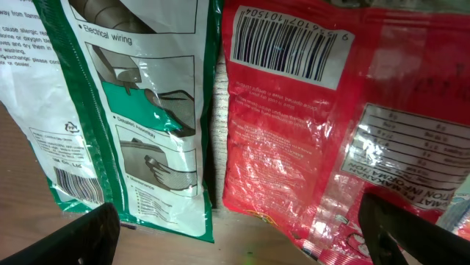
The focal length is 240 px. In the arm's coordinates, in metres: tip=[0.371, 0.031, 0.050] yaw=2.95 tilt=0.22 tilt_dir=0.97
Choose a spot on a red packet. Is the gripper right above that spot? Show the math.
Red packet: at (294, 162)
Going straight down, the gripper lands at: (239, 160)
Offset right in the image ≈ 0.025 m
Offset up in the image ≈ 0.009 m
Image right, in the arm's axes = (cos(yaw), sin(yaw)) = (cos(2.95), sin(2.95)) = (-0.982, 0.190)
Image up, in the arm's axes = (-sin(yaw), cos(yaw)) = (-0.190, -0.982)
Move = offset right * image right + offset up * image up = 0.025 * (-0.982, 0.190) + 0.009 * (-0.190, -0.982) = (-0.026, -0.004) m
Goal = tip + move = (0.371, 0.031) + (-0.026, -0.004) = (0.345, 0.027) m
Distance to move = sqrt((-0.026)^2 + (-0.004)^2) = 0.026 m
Lined up (within 0.02 m)? 0.026 >= 0.02, so no
